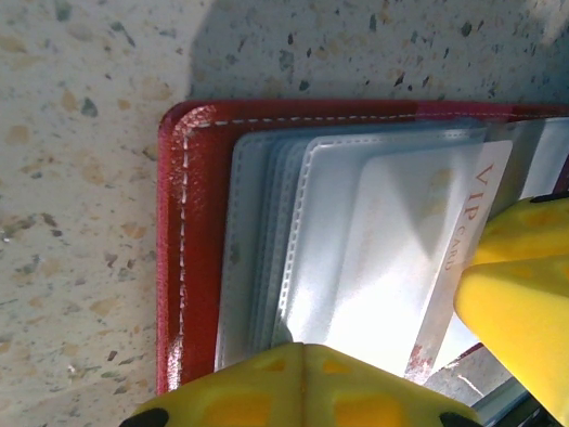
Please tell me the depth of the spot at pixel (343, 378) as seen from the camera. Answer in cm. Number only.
7
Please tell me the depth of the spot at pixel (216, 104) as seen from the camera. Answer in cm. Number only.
6
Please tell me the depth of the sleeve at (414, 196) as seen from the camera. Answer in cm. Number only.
9
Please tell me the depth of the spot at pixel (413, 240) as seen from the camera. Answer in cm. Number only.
10
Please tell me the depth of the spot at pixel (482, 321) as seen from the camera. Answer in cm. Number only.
12
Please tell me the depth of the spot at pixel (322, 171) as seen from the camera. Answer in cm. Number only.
7
